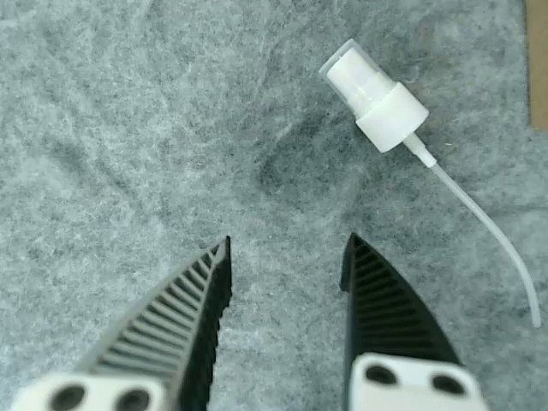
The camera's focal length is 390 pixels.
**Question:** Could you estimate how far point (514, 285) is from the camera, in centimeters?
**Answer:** 15.8 cm

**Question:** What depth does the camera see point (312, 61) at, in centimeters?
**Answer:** 15.0 cm

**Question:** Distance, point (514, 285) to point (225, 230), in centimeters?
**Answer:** 12.0 cm

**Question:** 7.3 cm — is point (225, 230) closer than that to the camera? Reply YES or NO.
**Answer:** NO

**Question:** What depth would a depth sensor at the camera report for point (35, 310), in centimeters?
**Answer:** 16.9 cm

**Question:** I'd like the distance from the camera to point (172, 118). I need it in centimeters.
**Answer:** 15.5 cm

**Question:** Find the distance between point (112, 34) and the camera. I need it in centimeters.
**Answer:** 15.2 cm

